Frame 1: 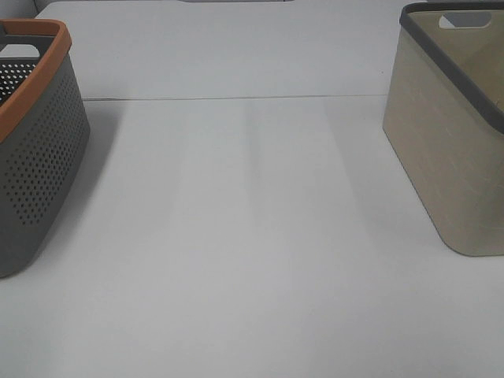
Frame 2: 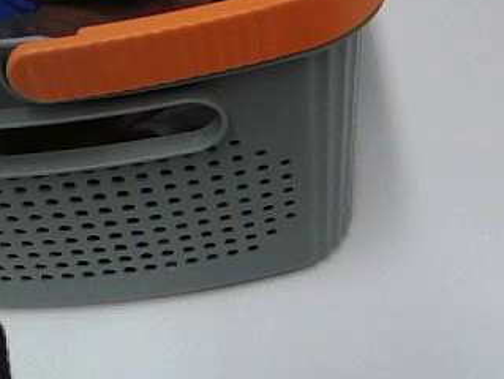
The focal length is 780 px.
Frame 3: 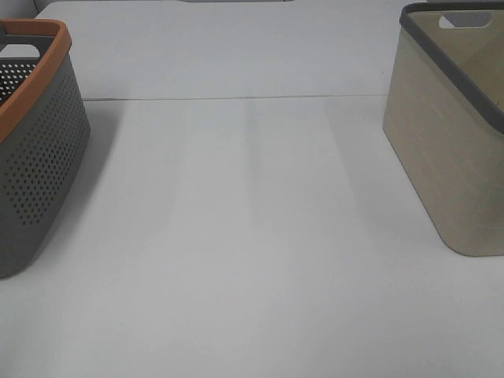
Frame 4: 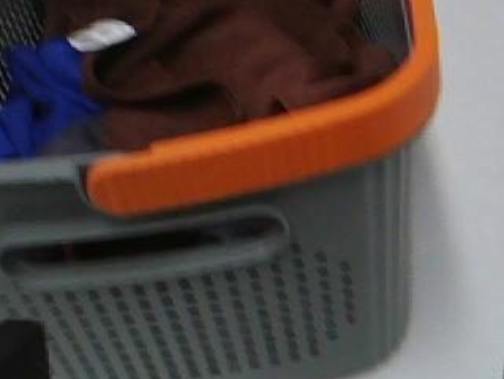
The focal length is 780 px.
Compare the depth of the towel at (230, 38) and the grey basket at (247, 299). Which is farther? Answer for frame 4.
the towel
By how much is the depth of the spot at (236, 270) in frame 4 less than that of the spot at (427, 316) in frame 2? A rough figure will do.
54 millimetres
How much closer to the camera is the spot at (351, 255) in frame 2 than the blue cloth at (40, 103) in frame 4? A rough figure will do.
71 millimetres
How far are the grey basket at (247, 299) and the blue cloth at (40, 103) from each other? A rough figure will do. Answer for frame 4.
218 millimetres
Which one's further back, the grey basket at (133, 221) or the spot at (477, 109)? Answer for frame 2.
the spot at (477, 109)
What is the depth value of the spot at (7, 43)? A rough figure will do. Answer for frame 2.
268 millimetres
